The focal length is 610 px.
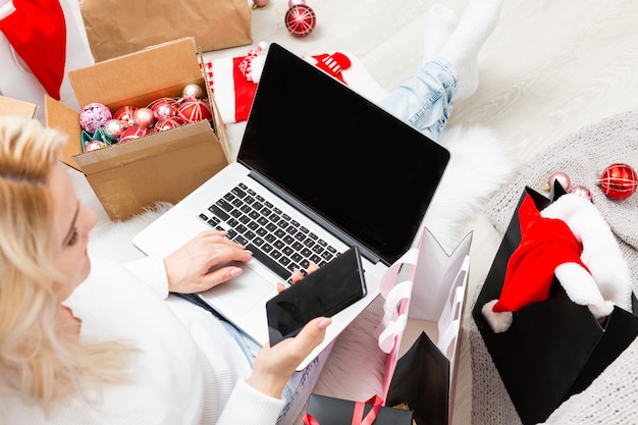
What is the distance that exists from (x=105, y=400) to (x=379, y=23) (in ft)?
3.87

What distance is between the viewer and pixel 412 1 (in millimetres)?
1568

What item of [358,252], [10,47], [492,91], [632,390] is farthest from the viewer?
[492,91]

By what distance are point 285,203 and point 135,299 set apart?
337mm

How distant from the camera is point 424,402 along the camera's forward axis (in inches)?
37.2

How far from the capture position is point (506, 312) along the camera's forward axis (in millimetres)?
957

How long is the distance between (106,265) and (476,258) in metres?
0.71

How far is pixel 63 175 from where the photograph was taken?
1.92 feet

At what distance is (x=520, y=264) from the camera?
0.87 meters

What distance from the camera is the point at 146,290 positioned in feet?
2.63

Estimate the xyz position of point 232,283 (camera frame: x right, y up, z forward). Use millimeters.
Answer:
(-137, -113, 961)

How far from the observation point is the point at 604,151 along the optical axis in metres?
1.25

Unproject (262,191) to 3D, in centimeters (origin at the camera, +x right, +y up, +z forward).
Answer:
(-10, 4, 105)

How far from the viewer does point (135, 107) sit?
126 centimetres

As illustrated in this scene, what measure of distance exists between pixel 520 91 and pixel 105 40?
0.96 metres

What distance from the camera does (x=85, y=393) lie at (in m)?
0.63

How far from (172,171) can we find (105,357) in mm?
521

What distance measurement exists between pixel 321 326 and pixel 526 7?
1144mm

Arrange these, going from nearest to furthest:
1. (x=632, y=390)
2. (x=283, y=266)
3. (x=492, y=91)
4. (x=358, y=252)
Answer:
(x=632, y=390), (x=358, y=252), (x=283, y=266), (x=492, y=91)

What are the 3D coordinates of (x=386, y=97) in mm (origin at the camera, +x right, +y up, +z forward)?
(147, 249, 1311)

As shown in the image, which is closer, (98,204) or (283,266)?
(283,266)

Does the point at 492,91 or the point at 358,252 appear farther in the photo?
the point at 492,91
